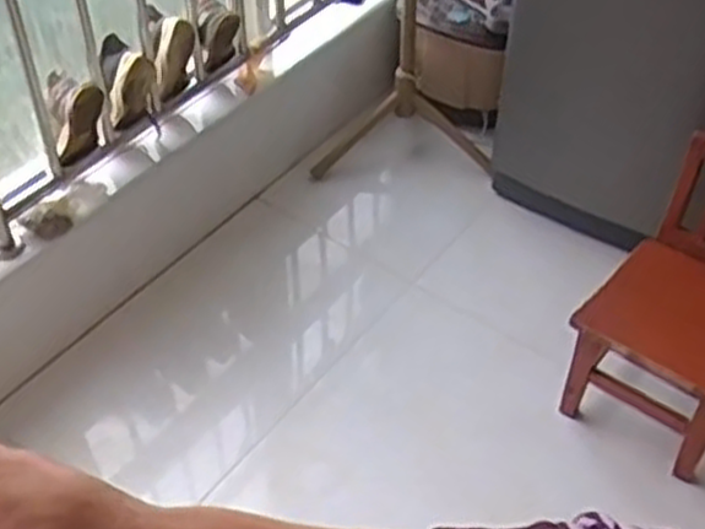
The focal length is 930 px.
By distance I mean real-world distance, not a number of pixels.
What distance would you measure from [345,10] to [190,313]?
77.0cm

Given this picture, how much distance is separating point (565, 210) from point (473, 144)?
0.899 feet

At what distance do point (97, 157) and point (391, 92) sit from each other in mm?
696

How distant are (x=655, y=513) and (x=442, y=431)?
0.405 metres

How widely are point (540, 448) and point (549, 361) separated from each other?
0.556 ft

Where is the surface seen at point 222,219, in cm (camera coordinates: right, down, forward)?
(-29.5, -10.3, 210.3)

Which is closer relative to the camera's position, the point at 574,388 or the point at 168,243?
the point at 574,388

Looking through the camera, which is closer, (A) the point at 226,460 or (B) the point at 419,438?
(B) the point at 419,438

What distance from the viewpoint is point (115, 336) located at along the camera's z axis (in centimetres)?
201.6

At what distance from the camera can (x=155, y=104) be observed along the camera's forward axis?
177.4cm

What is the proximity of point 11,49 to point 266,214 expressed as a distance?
31.23 inches

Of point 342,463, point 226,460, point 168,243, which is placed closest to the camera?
point 342,463

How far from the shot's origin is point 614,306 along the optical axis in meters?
1.559

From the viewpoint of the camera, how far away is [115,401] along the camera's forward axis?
6.719 feet

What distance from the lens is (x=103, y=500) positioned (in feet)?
0.998

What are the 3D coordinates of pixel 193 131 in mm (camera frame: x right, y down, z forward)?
(-335, -279, 1946)

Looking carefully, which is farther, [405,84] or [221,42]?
[405,84]

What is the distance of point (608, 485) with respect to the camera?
1.675 metres

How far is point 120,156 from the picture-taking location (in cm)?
180.8

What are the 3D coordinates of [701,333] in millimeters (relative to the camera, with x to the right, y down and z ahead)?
(584, 115, 1565)

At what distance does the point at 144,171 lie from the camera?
74.40 inches

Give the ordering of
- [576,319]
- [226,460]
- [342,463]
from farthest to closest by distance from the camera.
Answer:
1. [226,460]
2. [342,463]
3. [576,319]

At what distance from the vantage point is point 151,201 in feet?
6.413
